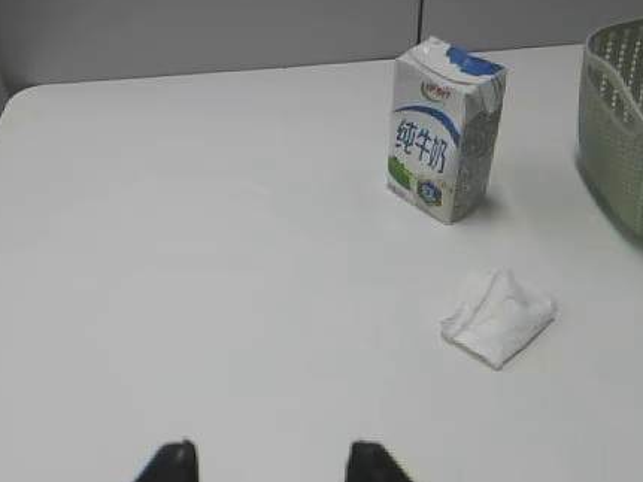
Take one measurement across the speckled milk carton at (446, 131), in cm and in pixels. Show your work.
Real size ≈ 6.8 cm
Edge pixels: (389, 122), (495, 140)
Apparent size = sqrt((495 - 389)^2 + (140 - 122)^2) = 108 px
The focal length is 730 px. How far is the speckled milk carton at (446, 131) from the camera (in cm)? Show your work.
Distance from the camera = focal length * real size / apparent size = 730 * 6.8 / 108 = 46.0 cm
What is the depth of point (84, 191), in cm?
56.3
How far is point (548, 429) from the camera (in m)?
0.388
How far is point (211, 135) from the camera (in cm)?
60.8
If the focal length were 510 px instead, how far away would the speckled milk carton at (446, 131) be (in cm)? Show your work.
Distance from the camera = focal length * real size / apparent size = 510 * 6.8 / 108 = 32.1 cm
